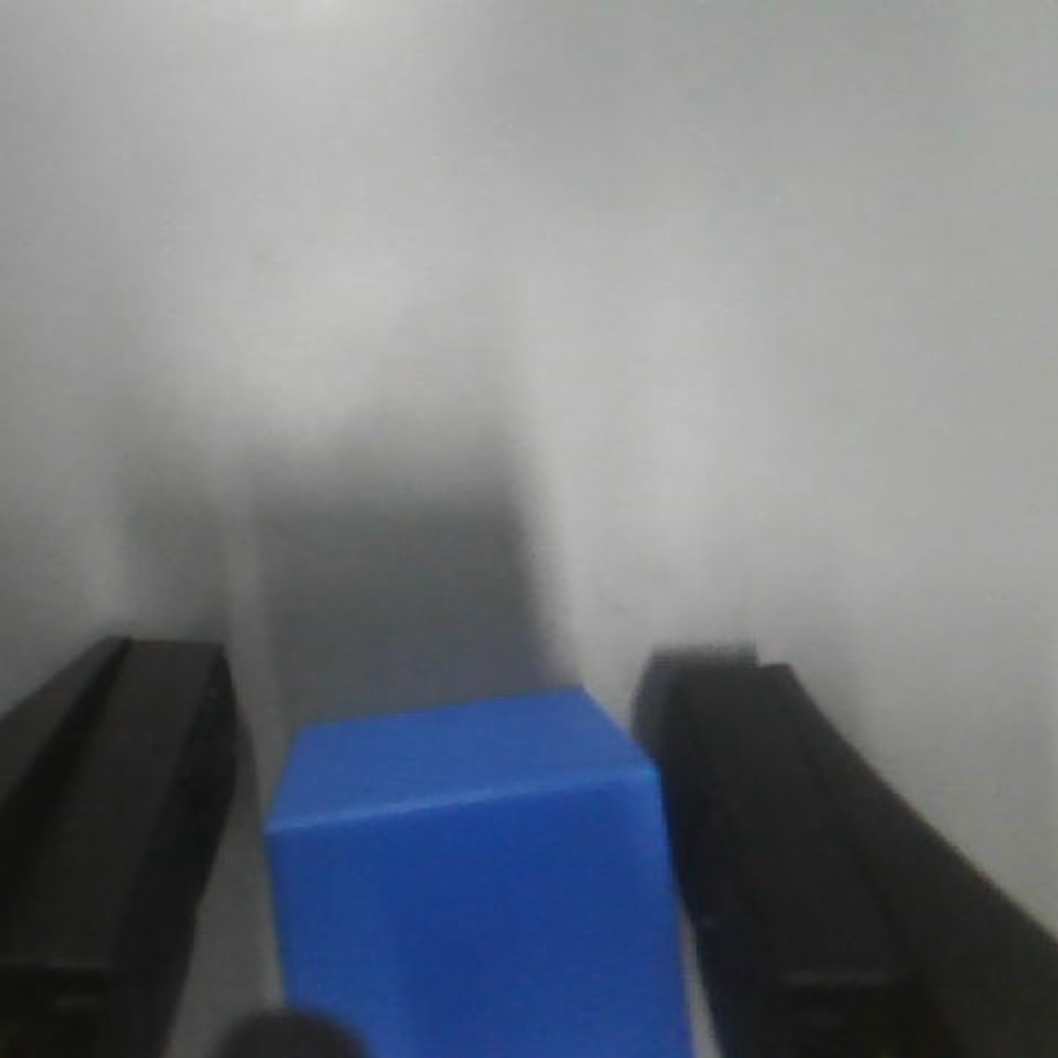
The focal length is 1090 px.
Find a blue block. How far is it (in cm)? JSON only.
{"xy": [470, 854], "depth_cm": 9.6}
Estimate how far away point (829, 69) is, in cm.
12.6
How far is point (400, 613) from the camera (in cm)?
13.2
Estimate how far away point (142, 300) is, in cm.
13.1
